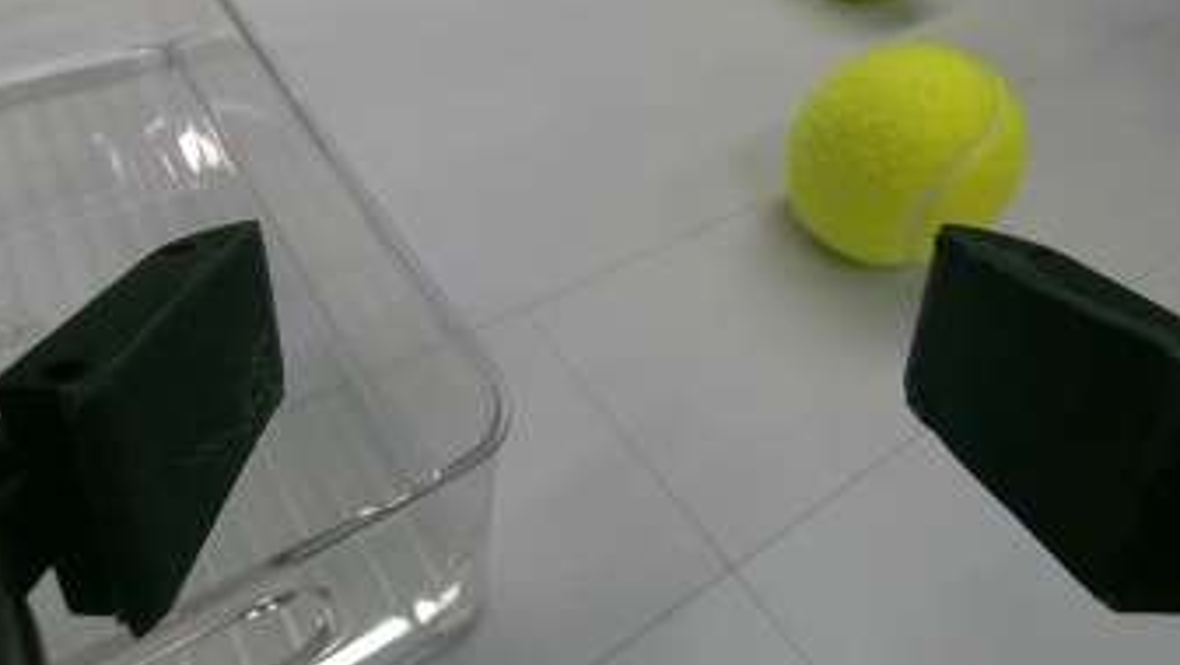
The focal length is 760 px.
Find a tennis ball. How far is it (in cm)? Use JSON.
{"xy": [908, 127], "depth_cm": 20.3}
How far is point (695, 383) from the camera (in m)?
0.210
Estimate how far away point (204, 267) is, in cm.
8.4
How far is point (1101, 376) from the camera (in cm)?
7.1
